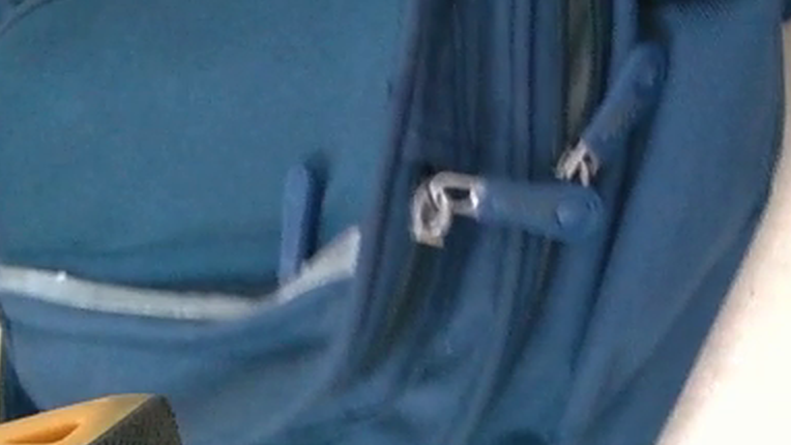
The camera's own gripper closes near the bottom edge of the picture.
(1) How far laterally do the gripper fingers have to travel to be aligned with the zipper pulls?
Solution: Laterally, the zipper pulls lie away from the gripper tips by 1.1 centimeters to the right.
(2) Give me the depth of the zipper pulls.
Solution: The camera sees the zipper pulls at a depth of 17.9 centimeters.
